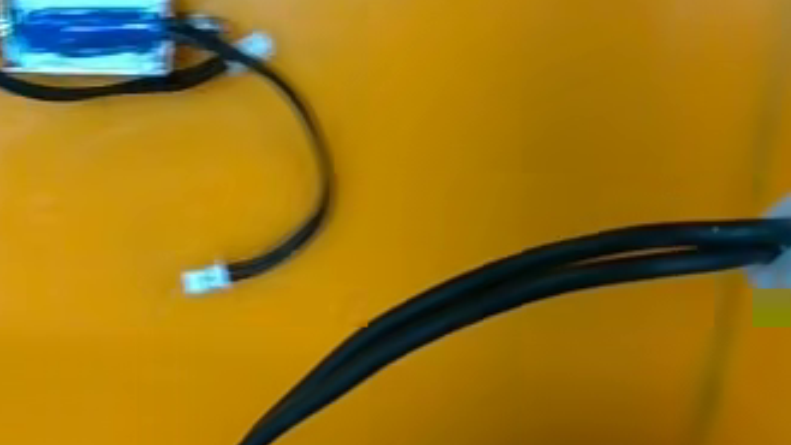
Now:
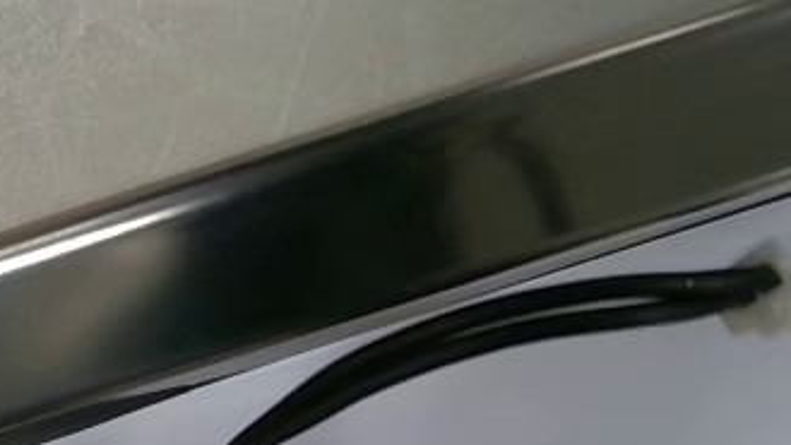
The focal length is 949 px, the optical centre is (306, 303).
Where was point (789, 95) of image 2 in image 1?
out of view
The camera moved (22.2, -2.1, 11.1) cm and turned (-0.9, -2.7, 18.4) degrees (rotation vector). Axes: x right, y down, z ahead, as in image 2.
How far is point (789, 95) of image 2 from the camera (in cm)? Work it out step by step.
Match in image 1: out of view, so can't triangulate
Depth ≈ 6.0 cm
